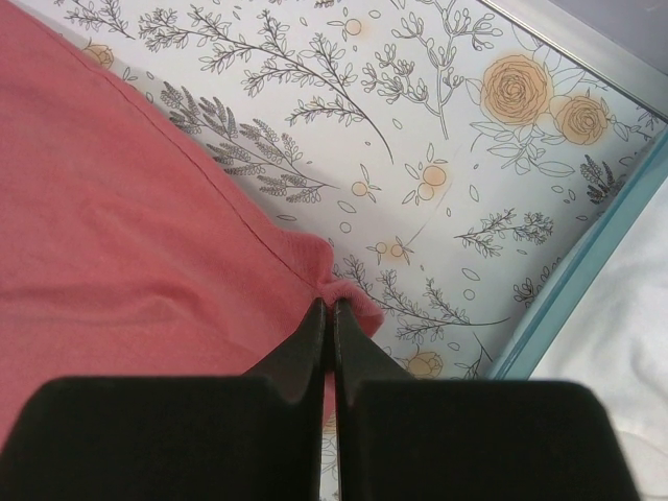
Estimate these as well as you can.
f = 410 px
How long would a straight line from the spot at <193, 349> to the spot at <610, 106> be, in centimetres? 26.9 cm
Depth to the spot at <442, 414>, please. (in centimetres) 3.2 cm
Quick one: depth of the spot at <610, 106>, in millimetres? 228 mm
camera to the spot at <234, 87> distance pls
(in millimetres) 228 mm
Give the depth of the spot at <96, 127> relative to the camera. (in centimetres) 22.8 cm
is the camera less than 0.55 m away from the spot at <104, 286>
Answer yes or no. yes
